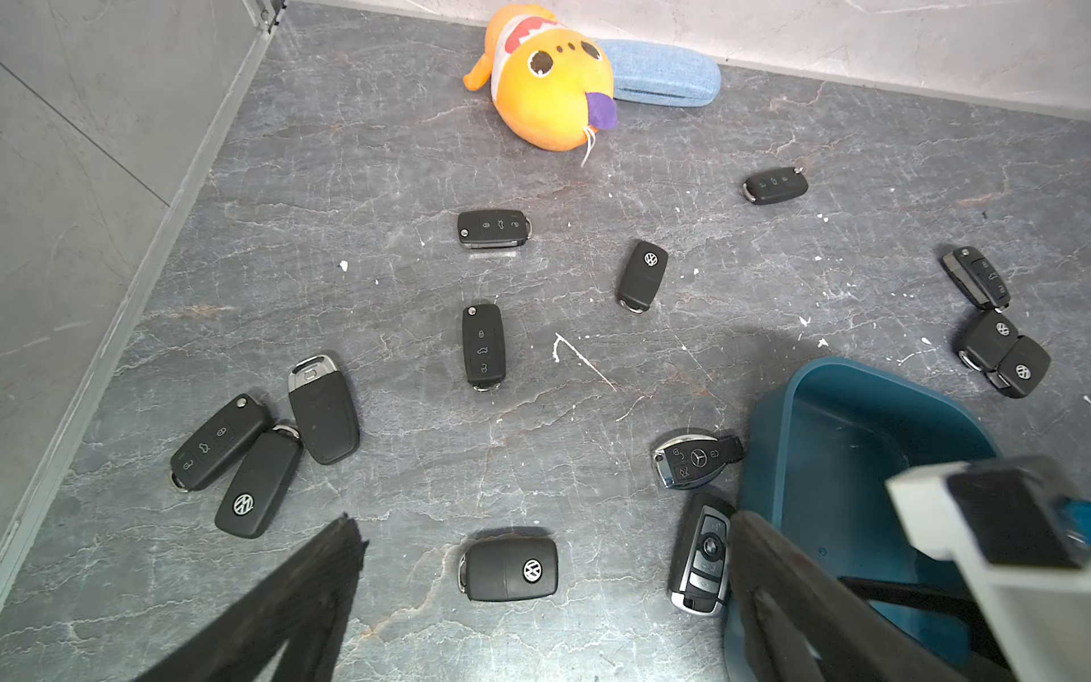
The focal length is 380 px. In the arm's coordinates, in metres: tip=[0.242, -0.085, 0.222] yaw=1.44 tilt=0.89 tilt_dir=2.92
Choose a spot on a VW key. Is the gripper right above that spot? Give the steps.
VW key: pixel (509, 569)
Where the gripper would land: (514, 519)
Error right in the image: about -0.003 m
Error up in the image: about -0.029 m
Image right, in the arm's axes = (cos(yaw), sin(yaw)) = (cos(1.44), sin(1.44)) = (0.130, 0.991)
Image up, in the arm's axes = (-sin(yaw), cos(yaw)) = (-0.991, 0.130)
Move = error right * image right + error up * image up = -0.003 * (0.130, 0.991) + (-0.029) * (-0.991, 0.130) = (0.028, -0.007) m
Goal = tip + move = (0.242, -0.085) + (0.028, -0.007) = (0.270, -0.092) m
Length of the move = sqrt(0.028^2 + (-0.007)^2) = 0.029 m
Lined up (within 0.02 m)? 0.029 >= 0.02, so no
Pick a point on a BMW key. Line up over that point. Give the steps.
BMW key: pixel (703, 554)
Where the gripper would land: (514, 519)
Error right in the image: about 0.135 m
Error up in the image: about -0.023 m
Image right, in the arm's axes = (cos(yaw), sin(yaw)) = (cos(1.44), sin(1.44)) = (0.130, 0.991)
Image up, in the arm's axes = (-sin(yaw), cos(yaw)) = (-0.991, 0.130)
Move = error right * image right + error up * image up = 0.135 * (0.130, 0.991) + (-0.023) * (-0.991, 0.130) = (0.040, 0.131) m
Goal = tip + move = (0.242, -0.085) + (0.040, 0.131) = (0.282, 0.046) m
Length of the move = sqrt(0.040^2 + 0.131^2) = 0.137 m
Lined up to begin with (within 0.02 m)? 0.137 >= 0.02, so no
